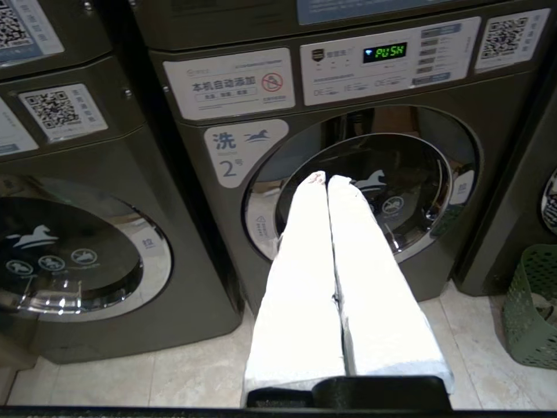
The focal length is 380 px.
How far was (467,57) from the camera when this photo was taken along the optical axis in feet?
2.039

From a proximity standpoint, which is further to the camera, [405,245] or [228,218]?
[405,245]

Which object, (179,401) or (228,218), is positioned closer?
(228,218)

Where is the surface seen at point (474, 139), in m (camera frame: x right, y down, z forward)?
(0.405, -0.145, 0.774)

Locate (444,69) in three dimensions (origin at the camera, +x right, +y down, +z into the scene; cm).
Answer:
(28.0, -23.4, 63.3)

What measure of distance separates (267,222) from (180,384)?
71.8 cm

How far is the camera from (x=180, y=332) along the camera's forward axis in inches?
48.89

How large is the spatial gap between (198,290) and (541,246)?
0.985 meters

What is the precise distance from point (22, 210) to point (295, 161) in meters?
0.560

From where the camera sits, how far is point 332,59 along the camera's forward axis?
1.944 ft

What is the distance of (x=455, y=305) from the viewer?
4.236 feet

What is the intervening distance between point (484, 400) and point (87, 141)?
1.230 metres

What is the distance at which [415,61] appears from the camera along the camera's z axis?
0.611 metres

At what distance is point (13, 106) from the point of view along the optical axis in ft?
1.972

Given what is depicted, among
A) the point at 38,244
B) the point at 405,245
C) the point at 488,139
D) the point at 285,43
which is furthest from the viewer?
the point at 405,245

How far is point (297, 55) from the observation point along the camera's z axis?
583 mm

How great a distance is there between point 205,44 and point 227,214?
39.0 centimetres

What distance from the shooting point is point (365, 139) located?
2.424 ft

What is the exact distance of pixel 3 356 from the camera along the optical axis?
4.101 feet

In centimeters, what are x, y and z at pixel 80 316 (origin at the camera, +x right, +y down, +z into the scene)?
(-53.8, 29.2, 104.4)

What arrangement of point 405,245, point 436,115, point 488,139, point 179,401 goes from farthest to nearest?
point 179,401, point 405,245, point 488,139, point 436,115

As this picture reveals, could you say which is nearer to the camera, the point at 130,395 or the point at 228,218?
the point at 228,218

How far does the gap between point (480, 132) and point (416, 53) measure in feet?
0.869
